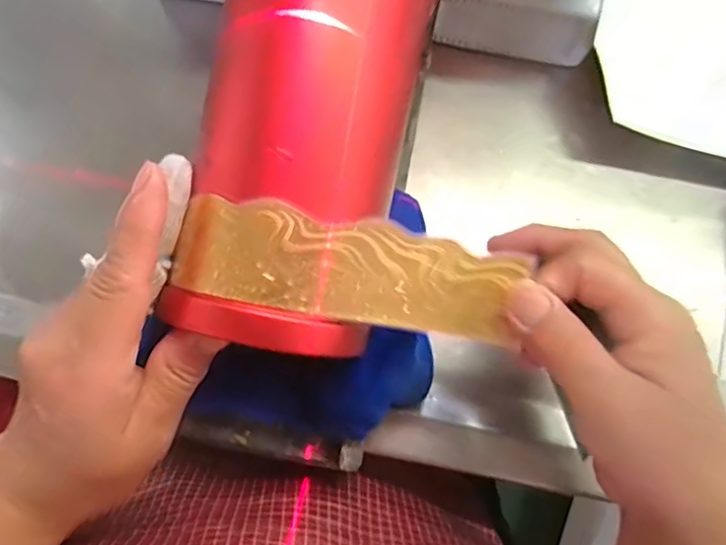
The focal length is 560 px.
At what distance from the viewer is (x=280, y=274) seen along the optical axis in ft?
0.679

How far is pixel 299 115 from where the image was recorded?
22.6 cm

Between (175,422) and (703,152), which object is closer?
(175,422)

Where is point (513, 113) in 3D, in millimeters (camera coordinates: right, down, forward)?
(97, -103, 366)

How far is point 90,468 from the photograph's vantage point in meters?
0.217

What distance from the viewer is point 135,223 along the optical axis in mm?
201

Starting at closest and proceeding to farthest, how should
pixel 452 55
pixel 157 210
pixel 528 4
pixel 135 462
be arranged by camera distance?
pixel 157 210 < pixel 135 462 < pixel 528 4 < pixel 452 55

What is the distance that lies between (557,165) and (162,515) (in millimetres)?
300

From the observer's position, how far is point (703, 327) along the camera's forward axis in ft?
1.080

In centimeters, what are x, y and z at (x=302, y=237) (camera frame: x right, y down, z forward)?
(-2.2, -1.3, 20.8)

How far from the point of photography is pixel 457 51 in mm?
370

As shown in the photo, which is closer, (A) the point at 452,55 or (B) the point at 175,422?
(B) the point at 175,422

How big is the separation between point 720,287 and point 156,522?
1.100 ft

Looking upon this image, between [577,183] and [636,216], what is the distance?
40 mm

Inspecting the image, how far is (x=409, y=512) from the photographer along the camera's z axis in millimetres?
319

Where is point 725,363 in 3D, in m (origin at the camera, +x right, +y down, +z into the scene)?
(0.204, 0.051, 0.319)

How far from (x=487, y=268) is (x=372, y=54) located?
10.0 centimetres

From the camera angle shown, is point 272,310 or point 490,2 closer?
point 272,310

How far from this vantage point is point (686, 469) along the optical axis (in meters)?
0.213

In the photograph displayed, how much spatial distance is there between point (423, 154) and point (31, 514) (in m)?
0.271

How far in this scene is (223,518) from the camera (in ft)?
0.915

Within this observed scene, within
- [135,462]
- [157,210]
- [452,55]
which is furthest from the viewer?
[452,55]

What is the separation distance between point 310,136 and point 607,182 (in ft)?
0.685
